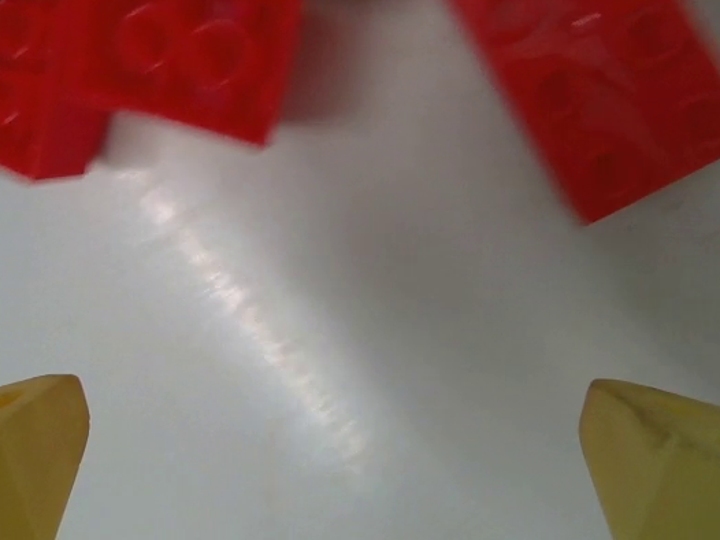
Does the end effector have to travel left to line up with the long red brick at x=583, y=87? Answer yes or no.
No
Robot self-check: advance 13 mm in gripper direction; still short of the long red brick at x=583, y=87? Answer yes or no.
Yes
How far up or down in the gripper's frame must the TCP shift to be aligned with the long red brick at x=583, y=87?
Up: 50 mm
